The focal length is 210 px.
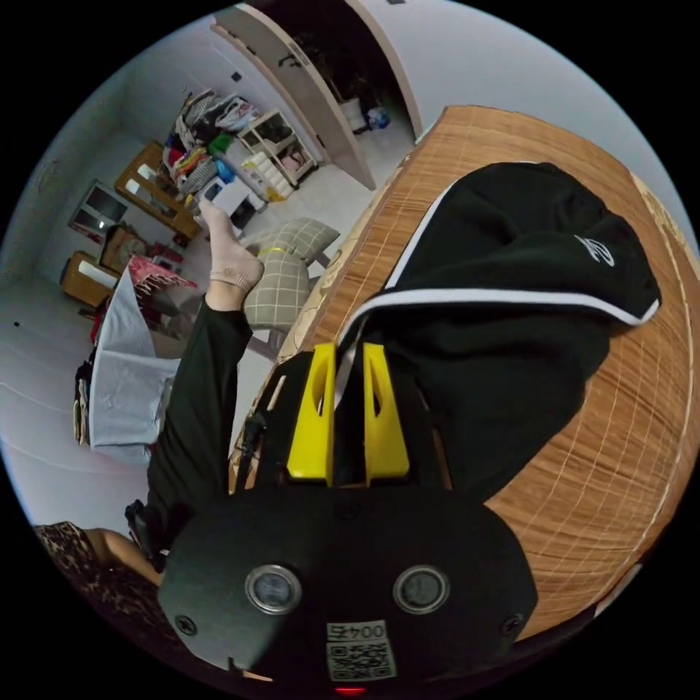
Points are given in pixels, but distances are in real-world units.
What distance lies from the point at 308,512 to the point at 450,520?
0.039m

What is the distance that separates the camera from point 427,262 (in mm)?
223

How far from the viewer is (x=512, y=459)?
14.5 centimetres

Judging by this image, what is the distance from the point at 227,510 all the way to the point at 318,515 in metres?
0.027

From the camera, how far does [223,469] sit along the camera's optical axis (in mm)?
290

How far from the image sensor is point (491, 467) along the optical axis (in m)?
0.151

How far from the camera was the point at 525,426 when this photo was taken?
0.481ft

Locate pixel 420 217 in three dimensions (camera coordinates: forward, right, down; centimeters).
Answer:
(25.7, 10.1, -20.8)

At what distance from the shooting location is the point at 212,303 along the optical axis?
0.358 metres

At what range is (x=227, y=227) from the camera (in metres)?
0.373

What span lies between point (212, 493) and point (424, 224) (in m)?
0.544

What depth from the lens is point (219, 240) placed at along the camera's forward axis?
1.196 feet

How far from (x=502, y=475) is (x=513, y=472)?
1.2cm

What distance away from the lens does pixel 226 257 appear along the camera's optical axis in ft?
1.213

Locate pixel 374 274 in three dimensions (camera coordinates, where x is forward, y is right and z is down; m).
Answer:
(0.264, 0.029, -0.111)

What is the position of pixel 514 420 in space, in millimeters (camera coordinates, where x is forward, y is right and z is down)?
(151, 153, 61)

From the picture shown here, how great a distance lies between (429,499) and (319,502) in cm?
3.1

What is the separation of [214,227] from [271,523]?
0.562 m
